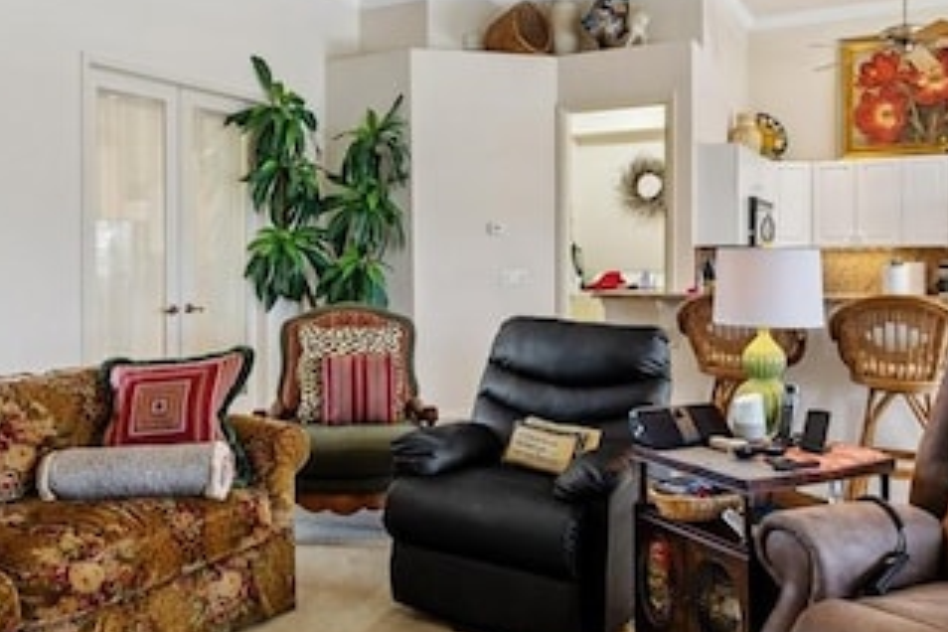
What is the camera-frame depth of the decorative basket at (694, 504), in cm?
245.9
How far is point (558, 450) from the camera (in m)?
3.017
